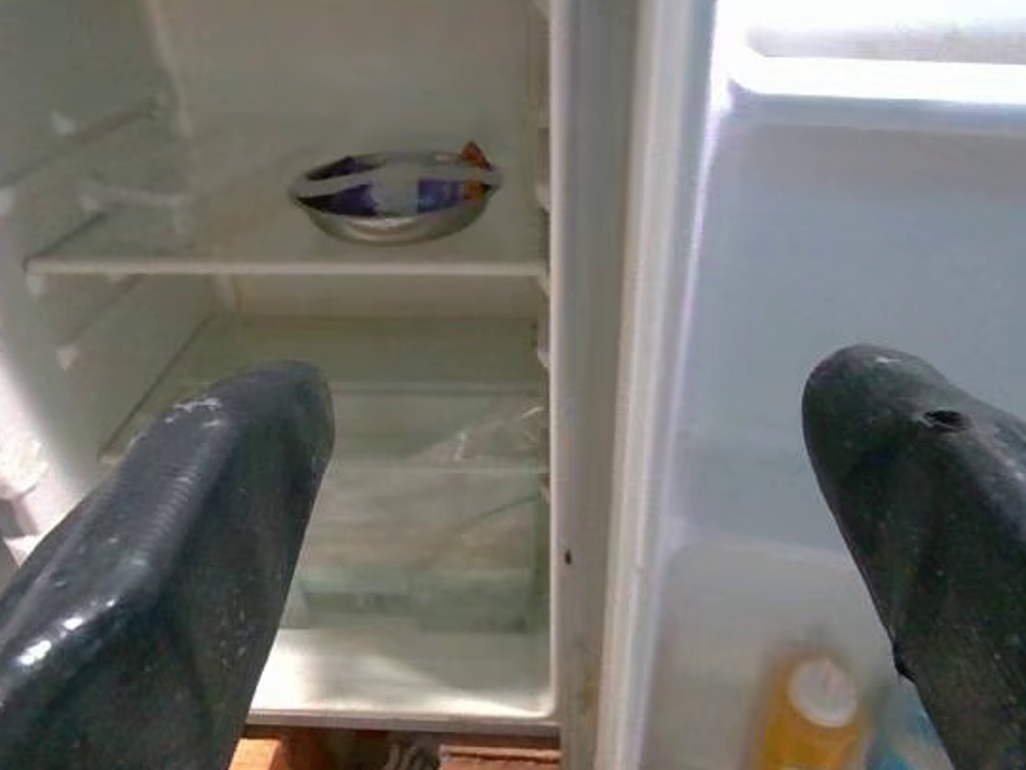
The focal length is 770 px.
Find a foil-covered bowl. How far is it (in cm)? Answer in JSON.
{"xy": [394, 192], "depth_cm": 56.1}
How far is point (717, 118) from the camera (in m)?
0.244
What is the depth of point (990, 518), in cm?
6.6
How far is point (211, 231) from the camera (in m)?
0.549
